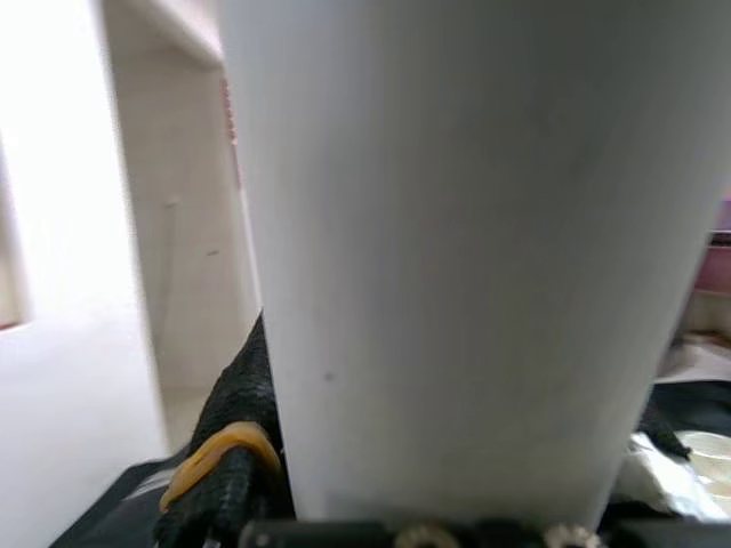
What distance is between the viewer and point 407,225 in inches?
1.93

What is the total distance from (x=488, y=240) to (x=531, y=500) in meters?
0.040

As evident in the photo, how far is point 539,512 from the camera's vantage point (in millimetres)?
64

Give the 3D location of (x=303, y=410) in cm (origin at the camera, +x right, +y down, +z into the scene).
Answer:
(-0.9, 2.1, 6.7)

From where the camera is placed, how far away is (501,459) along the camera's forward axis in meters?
0.060

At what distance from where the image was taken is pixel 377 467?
0.064m

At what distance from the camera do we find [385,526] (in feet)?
0.220

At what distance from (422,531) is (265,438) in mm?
28

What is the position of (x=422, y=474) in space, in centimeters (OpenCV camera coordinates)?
(0.8, 2.8, 6.3)

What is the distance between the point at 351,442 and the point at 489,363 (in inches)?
0.92

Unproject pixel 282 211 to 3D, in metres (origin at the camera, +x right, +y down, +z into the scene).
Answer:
(-0.010, -0.007, 0.056)

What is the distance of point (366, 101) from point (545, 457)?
51 mm

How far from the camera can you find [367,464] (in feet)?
0.211

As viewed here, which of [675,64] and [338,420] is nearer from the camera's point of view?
[675,64]

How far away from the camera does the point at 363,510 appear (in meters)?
0.068

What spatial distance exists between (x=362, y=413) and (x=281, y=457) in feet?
0.071

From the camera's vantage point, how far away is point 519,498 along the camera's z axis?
2.47 inches

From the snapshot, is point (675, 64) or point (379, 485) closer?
point (675, 64)

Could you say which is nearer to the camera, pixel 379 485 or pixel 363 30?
pixel 363 30

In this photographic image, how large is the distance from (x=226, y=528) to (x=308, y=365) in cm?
2.5

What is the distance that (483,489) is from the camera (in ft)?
0.204
